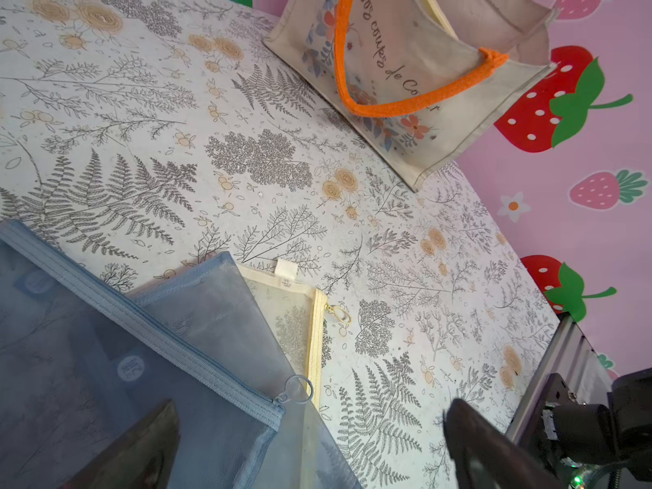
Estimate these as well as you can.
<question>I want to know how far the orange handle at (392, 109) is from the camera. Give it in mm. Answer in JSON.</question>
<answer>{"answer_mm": 345}</answer>
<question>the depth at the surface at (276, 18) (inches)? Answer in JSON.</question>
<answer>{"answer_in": 19.2}</answer>
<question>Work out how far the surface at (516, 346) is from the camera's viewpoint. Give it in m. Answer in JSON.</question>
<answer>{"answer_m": 0.423}</answer>
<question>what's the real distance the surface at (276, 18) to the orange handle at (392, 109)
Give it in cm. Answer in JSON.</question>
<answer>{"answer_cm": 30.9}</answer>
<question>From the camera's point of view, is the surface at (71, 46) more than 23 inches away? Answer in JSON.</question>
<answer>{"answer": false}</answer>
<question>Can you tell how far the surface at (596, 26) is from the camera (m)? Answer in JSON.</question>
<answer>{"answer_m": 0.472}</answer>
